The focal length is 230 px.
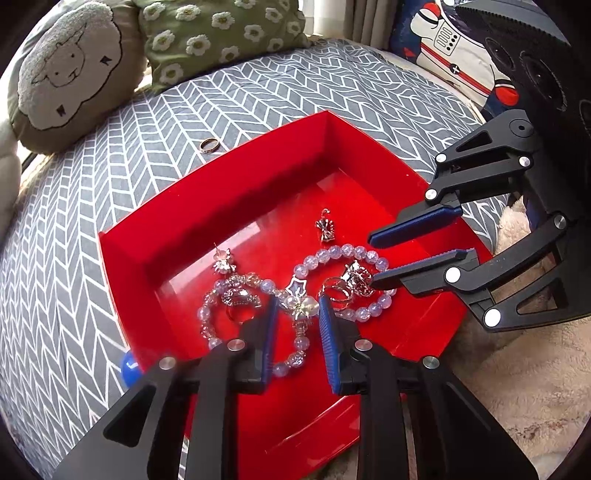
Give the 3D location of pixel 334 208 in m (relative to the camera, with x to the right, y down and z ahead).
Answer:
(0.033, -0.030, 0.183)

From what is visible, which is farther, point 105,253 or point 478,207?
point 478,207

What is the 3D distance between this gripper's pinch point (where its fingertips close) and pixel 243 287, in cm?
3.8

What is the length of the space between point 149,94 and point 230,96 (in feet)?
0.64

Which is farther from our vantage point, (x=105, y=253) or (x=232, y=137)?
(x=232, y=137)

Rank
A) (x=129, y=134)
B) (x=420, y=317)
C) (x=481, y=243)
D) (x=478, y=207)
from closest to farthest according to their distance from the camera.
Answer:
(x=481, y=243), (x=420, y=317), (x=478, y=207), (x=129, y=134)

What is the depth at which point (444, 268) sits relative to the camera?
8.9 centimetres

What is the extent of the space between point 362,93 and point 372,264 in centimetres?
26.7

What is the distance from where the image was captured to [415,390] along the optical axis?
0.195 feet

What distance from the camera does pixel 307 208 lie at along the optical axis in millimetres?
182

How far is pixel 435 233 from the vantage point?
152 mm

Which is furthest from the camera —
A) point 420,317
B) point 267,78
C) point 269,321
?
point 267,78

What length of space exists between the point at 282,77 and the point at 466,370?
1.459 ft

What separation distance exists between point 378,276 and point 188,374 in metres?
0.10

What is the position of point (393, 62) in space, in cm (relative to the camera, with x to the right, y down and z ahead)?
(26.0, -47.9, 40.8)

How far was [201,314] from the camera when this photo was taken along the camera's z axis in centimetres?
13.6

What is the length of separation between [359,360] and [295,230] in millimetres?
115

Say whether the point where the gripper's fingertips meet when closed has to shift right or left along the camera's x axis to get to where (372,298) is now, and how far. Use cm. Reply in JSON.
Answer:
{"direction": "right", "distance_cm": 5.4}

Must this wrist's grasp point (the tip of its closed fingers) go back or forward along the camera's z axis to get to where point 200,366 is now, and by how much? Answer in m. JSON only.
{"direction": "back", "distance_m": 0.065}

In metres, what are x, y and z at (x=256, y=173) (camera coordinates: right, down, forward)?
(-0.030, -0.057, 0.171)

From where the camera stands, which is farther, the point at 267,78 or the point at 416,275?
the point at 267,78

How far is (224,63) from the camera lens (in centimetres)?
31.8

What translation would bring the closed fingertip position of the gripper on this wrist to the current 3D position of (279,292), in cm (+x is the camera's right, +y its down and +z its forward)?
(-1.0, -0.4, 1.5)

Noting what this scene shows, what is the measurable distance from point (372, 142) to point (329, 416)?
0.19 meters

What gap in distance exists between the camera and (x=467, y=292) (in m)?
0.07

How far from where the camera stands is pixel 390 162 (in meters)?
0.15

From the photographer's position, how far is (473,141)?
94 mm
